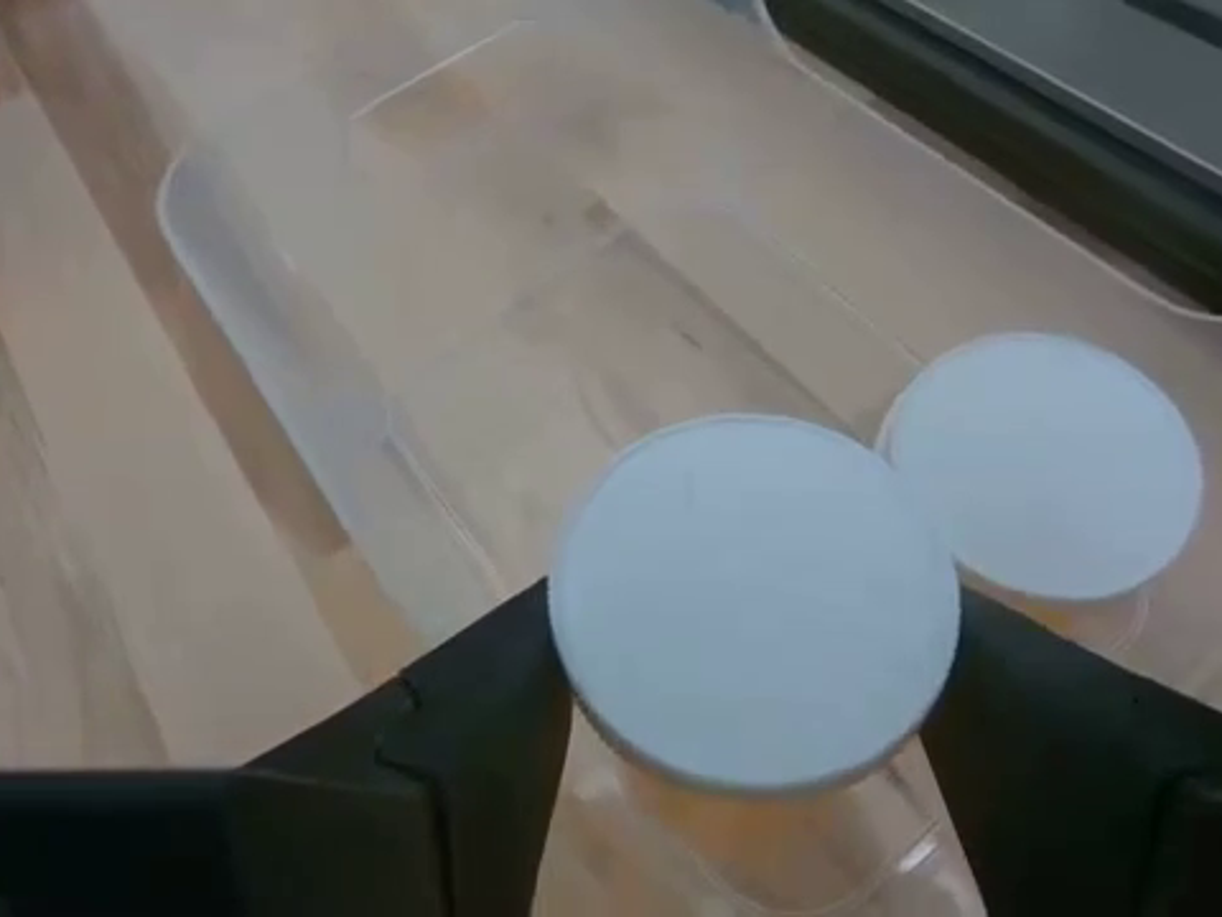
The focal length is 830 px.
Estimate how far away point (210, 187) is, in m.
0.283
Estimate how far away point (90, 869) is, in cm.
3.6
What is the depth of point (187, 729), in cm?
19.1
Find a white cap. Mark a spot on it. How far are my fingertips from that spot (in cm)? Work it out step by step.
Where the fingertips would meet: pixel (740, 604), depth ≈ 10.9 cm
White cap: pixel (752, 587), depth ≈ 9.1 cm
Ahead = object depth - fingertip depth = 9.1 - 10.9 = -1.8 cm
Right of the fingertips ≈ 0.0 cm
Down from the fingertips ≈ -0.5 cm
Straight-line distance = √(ahead² + right² + down²) = √((-1.8)² + 0.0² + (-0.5)²) = 1.9 cm
